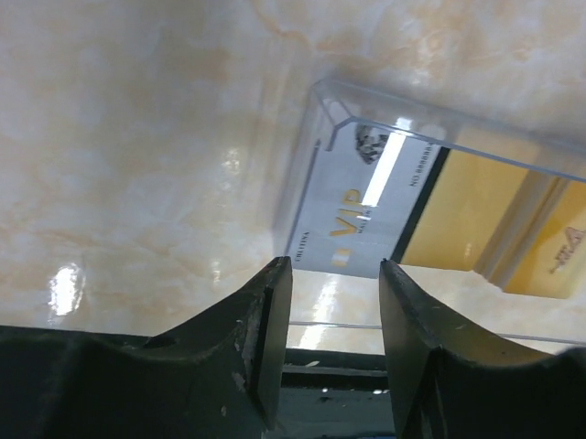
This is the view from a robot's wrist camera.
Operator: Of the surface at x=144, y=90 and the surface at x=81, y=387, which sits deeper in the scene?
Robot: The surface at x=144, y=90.
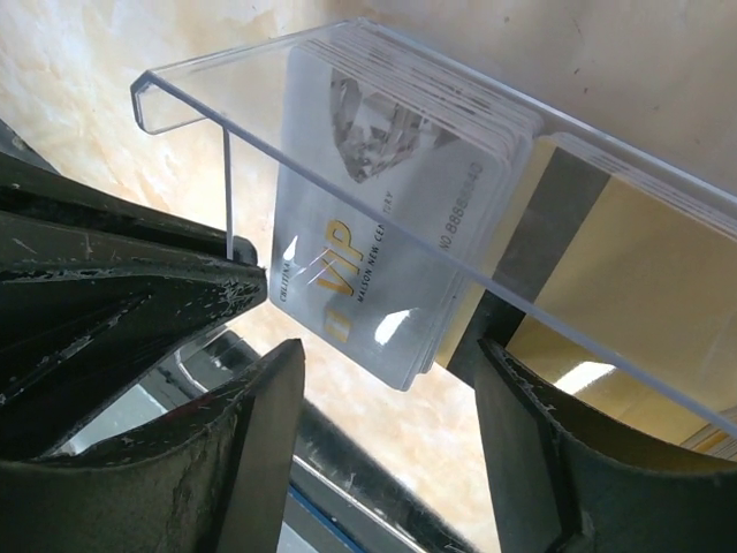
Operator: Of the surface at x=200, y=283 and the surface at x=644, y=112, which sits deeper in the scene?
Robot: The surface at x=200, y=283.
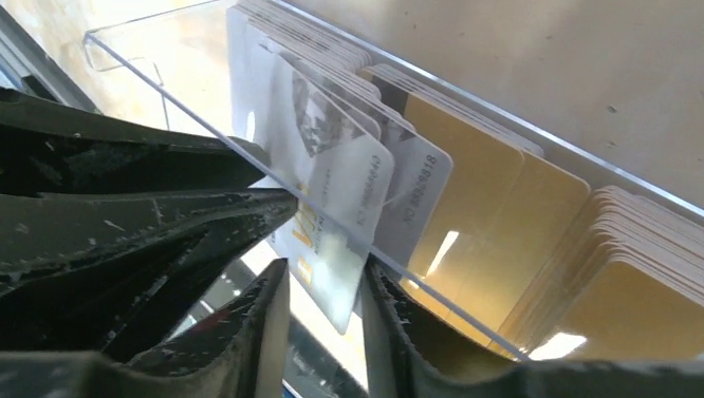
Operator: Of the surface at x=440, y=349 and the surface at x=354, y=80, which sits deeper in the scene?
Robot: The surface at x=354, y=80.
